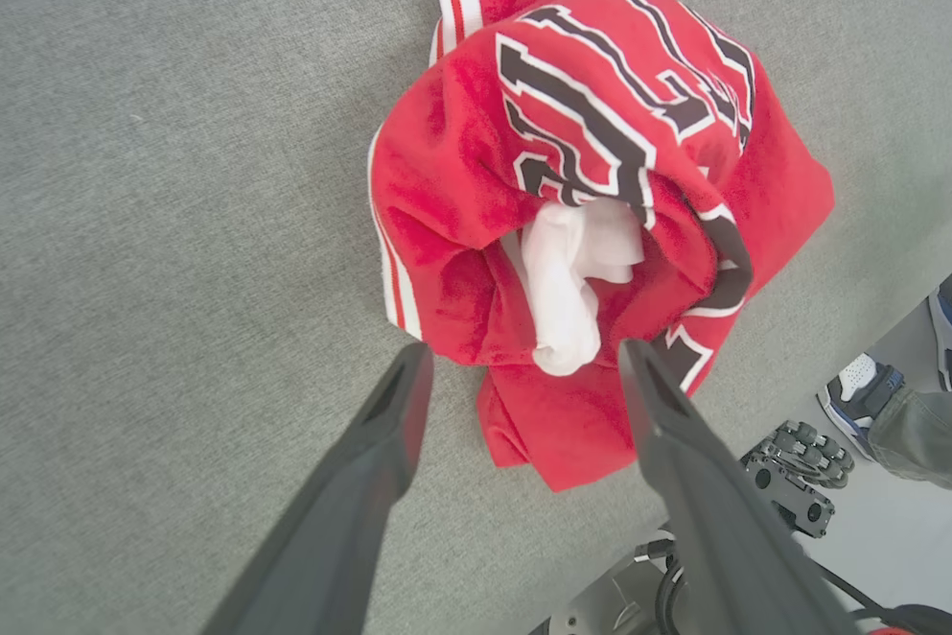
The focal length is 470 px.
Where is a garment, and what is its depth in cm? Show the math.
Location: (438, 232)
Edge pixels: (406, 92), (726, 336)
Span in pixels = √((726 - 406)² + (336 - 92)²) = 402 px
True span ≈ 12.4 cm
Distance = focal length · true span / span in pixels = 470 · 12.4 / 402 = 14.5 cm
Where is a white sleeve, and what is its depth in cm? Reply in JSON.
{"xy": [573, 270], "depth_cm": 14.5}
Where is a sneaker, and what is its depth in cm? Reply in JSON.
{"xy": [858, 383], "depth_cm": 75.7}
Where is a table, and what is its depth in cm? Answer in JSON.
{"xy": [114, 232], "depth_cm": 16.3}
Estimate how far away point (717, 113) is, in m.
0.129
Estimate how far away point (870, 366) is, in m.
0.759
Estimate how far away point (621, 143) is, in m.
0.117
